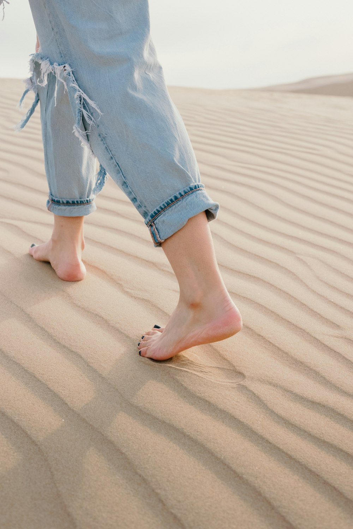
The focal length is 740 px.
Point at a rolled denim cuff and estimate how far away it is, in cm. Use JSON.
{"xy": [179, 212], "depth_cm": 156.4}
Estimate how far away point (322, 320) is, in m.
1.885
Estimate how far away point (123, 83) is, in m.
1.561
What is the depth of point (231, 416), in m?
1.555
